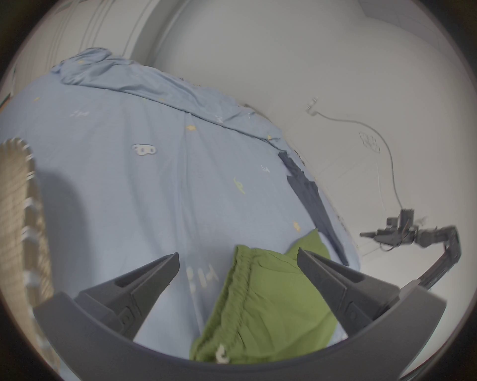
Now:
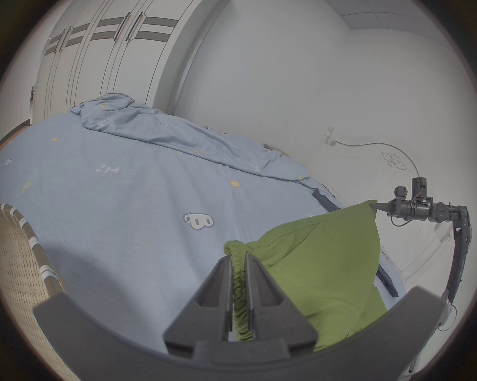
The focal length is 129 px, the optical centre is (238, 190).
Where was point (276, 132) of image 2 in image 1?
[259, 93]
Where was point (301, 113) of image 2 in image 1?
[289, 79]
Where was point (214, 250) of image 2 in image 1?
[150, 170]
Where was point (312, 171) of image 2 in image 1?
[288, 137]
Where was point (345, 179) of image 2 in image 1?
[318, 149]
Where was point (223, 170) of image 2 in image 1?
[184, 116]
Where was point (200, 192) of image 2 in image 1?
[153, 130]
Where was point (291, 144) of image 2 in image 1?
[273, 109]
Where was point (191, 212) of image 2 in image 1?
[139, 143]
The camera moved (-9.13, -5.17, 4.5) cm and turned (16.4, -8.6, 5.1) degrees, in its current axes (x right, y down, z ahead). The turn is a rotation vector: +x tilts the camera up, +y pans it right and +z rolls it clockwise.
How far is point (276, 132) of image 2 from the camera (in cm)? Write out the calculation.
Match in image 1: (259, 93)
Lens distortion: too large to triangulate
Depth by eye ≈ 157.5 cm
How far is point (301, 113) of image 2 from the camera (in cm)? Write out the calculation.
Match in image 1: (289, 79)
Lens distortion: too large to triangulate
Depth by eye ≈ 146.7 cm
